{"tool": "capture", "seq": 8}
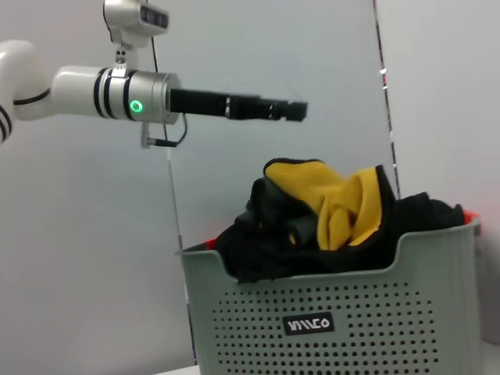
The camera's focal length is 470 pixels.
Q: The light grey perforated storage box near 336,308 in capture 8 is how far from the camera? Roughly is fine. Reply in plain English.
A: The z-distance from the camera to the light grey perforated storage box near 336,308 in capture 8 is 51 cm.
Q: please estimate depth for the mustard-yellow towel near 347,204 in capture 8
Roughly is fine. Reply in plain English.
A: The mustard-yellow towel near 347,204 in capture 8 sits 51 cm from the camera.
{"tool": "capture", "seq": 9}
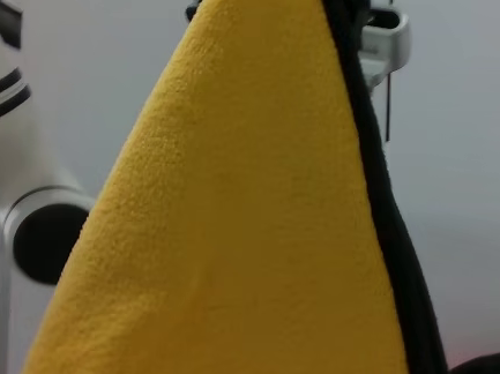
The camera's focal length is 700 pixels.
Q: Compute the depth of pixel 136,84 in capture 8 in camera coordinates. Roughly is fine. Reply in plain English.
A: The depth of pixel 136,84 in capture 8 is 48 cm.
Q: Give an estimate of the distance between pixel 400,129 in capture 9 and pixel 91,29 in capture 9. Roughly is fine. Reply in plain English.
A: The segment joining pixel 400,129 in capture 9 and pixel 91,29 in capture 9 has a length of 31 cm.
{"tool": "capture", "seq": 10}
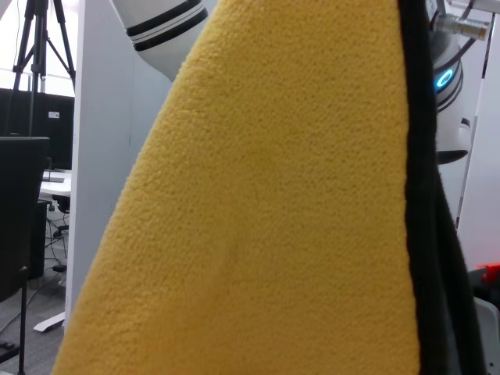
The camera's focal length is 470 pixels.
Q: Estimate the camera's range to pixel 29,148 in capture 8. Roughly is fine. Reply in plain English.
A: Pixel 29,148 in capture 8 lies at roughly 71 cm from the camera.
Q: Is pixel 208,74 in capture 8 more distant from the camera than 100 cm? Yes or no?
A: no
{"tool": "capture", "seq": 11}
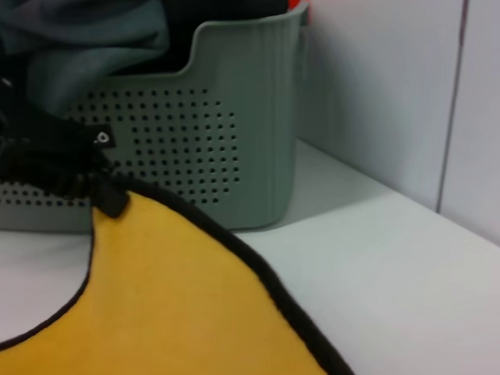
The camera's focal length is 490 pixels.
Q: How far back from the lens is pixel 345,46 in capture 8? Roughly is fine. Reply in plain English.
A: In camera coordinates, pixel 345,46 in capture 8 has a depth of 80 cm.
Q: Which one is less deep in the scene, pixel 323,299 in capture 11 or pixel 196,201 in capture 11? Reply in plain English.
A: Of pixel 323,299 in capture 11 and pixel 196,201 in capture 11, the shallower in depth is pixel 323,299 in capture 11.
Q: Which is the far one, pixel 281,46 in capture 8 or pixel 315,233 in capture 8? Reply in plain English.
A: Between pixel 315,233 in capture 8 and pixel 281,46 in capture 8, the one that lies farther from the camera is pixel 281,46 in capture 8.
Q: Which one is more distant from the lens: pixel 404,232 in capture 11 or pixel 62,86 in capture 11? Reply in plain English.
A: As for pixel 404,232 in capture 11 and pixel 62,86 in capture 11, the farther away is pixel 404,232 in capture 11.
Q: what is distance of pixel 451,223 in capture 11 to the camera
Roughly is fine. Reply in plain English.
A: The distance between the lens and pixel 451,223 in capture 11 is 46 cm.
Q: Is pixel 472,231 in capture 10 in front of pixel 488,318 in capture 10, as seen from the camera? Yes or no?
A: no
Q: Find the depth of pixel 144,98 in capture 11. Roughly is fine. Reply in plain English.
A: The range from the camera to pixel 144,98 in capture 11 is 39 cm.
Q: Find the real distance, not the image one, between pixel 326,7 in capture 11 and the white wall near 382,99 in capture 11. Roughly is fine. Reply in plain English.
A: The segment joining pixel 326,7 in capture 11 and the white wall near 382,99 in capture 11 has a length of 13 cm.
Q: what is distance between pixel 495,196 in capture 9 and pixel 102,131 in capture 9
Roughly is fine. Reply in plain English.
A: The Euclidean distance from pixel 495,196 in capture 9 to pixel 102,131 in capture 9 measures 37 cm.
